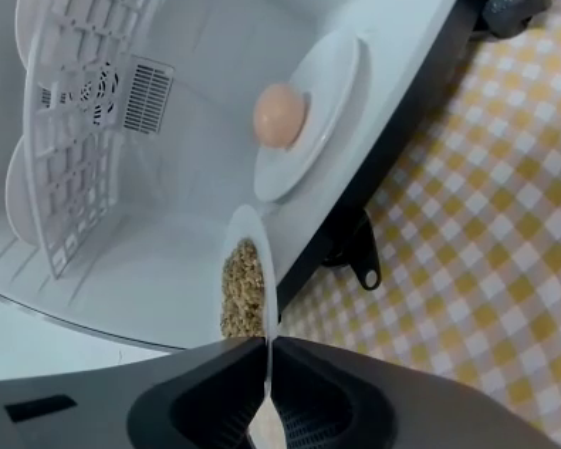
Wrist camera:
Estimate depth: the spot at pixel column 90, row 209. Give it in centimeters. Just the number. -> 22.8
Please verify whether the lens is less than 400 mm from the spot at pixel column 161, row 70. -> Yes.
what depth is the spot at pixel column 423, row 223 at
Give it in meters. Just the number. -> 0.127
